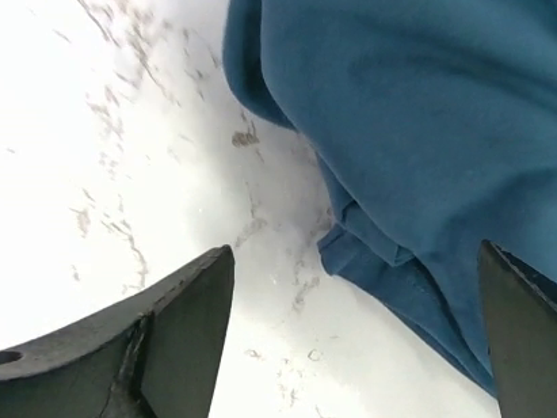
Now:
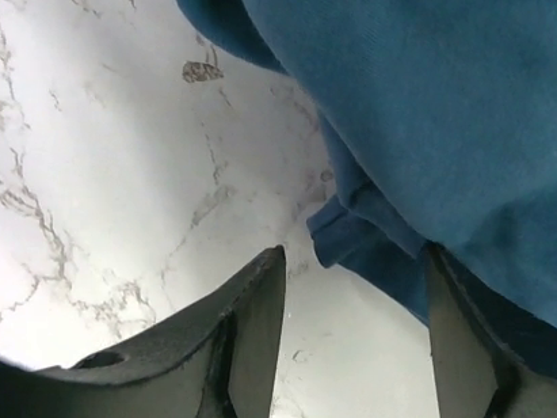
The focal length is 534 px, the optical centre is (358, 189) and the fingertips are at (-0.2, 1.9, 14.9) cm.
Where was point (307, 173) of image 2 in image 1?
[317, 210]
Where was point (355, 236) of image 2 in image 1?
[350, 250]
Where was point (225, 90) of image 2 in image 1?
[260, 151]
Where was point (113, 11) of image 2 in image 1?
[189, 102]
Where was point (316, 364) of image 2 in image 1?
[327, 362]
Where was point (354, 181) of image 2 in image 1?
[342, 201]
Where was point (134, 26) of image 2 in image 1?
[202, 111]
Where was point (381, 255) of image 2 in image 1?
[372, 267]
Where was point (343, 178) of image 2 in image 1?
[335, 200]
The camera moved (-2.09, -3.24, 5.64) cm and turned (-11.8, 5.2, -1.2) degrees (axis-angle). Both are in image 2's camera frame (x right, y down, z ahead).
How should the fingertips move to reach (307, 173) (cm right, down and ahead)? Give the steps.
In image 1: (317, 210)
Lens distortion: small
With the camera's turn undone = (317, 210) rotated by (11.8, -5.2, 1.2) degrees = (267, 97)
Shift in y = 97 - 173 = -76 px
Pixels from centre = 97 - 189 = -92 px
Depth = (focal length * move down - pixels from centre * move ahead) / shift = (534 * (-3.24) - (-92) * 5.64) / (-76) = (-1730.16 - (-518.88)) / (-76) = -1211.28 / (-76) = 15.9 cm
Right of the camera = (x - centre x) * depth / focal length = (307 - 358) * 15.9 / 534 = -1.5 cm
Down from the camera = (y - centre y) * depth / focal length = (173 - 189) * 15.9 / 534 = -0.5 cm
Offset = (right, down, depth) - fingertips = (-1.5, -0.5, 15.9) - (-0.2, 1.9, 14.9) = (-1.3, -2.4, 1.0) cm
Would closing now pinch that exact spot? no
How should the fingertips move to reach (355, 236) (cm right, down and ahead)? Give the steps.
In image 1: (350, 250)
Lens distortion: small
With the camera's turn undone = (350, 250) rotated by (11.8, -5.2, 1.2) degrees = (301, 139)
Shift in y = 139 - 236 = -97 px
Pixels from centre = 139 - 189 = -50 px
Depth = (focal length * move down - pixels from centre * move ahead) / shift = (534 * (-3.24) - (-50) * 5.64) / (-97) = (-1730.16 - (-282)) / (-97) = -1448.16 / (-97) = 14.9 cm
Right of the camera = (x - centre x) * depth / focal length = (355 - 358) * 14.9 / 534 = -0.1 cm
Down from the camera = (y - centre y) * depth / focal length = (236 - 189) * 14.9 / 534 = 1.3 cm
Offset = (right, down, depth) - fingertips = (-0.1, 1.3, 14.9) - (-0.2, 1.9, 14.9) = (0.1, -0.6, 0.0) cm
Would closing now pinch that exact spot? yes
